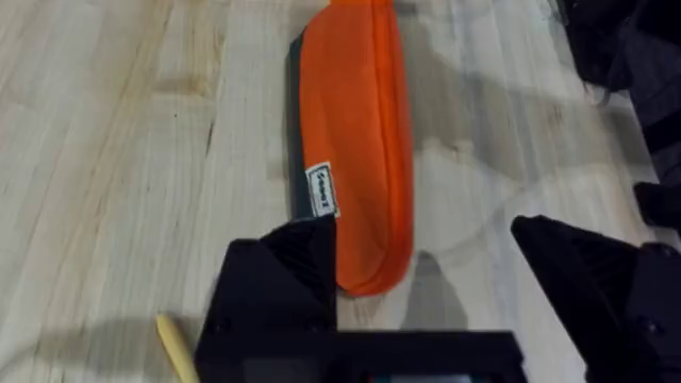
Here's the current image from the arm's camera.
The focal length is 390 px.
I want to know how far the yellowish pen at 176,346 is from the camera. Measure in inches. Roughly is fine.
9 in.
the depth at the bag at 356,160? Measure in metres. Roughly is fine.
0.22 m.
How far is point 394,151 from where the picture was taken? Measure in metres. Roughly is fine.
0.21 m.
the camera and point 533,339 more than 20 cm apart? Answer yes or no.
Yes.
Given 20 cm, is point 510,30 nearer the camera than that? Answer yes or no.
No.
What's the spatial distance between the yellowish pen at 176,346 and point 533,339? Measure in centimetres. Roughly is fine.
26 cm.
